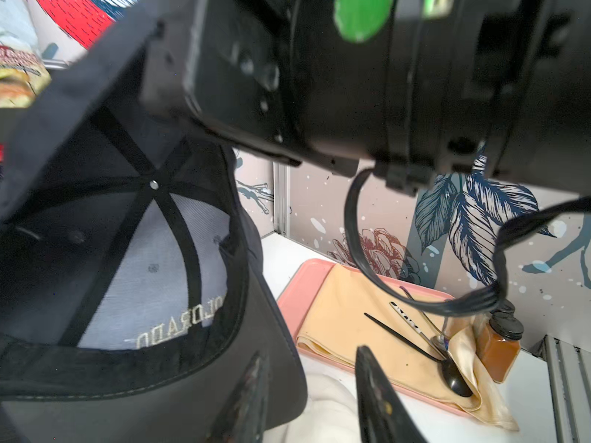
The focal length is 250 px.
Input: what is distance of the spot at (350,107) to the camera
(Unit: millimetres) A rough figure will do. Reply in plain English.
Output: About 66 millimetres.
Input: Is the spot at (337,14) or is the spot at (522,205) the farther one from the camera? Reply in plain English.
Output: The spot at (522,205), by depth.
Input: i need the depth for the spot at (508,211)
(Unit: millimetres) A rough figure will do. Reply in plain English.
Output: Looks like 471 millimetres.
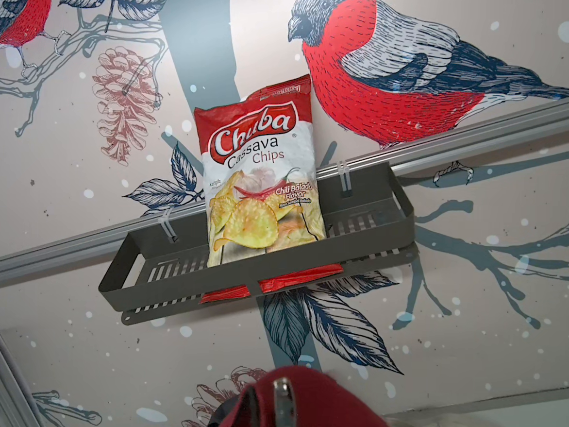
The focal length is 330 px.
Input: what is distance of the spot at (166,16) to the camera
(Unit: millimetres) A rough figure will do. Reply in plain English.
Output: About 480 millimetres.
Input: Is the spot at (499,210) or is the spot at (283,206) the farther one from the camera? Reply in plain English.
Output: The spot at (499,210), by depth.
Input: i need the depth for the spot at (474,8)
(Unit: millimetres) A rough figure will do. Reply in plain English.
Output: Looks like 452 millimetres.
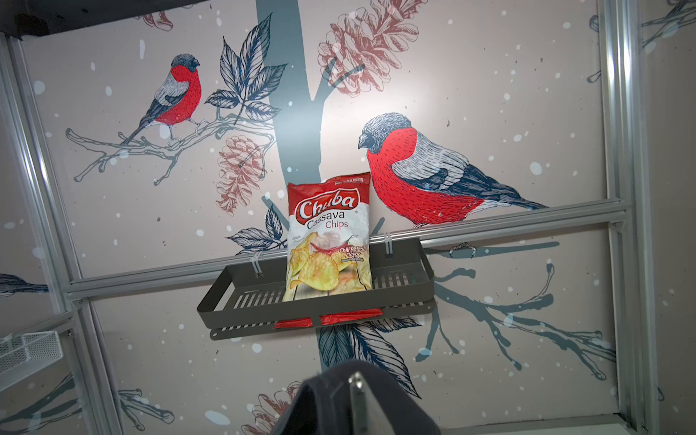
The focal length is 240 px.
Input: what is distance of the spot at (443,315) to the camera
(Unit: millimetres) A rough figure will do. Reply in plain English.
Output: About 573 millimetres.
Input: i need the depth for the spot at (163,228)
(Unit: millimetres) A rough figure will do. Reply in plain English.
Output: Looks like 572 millimetres.
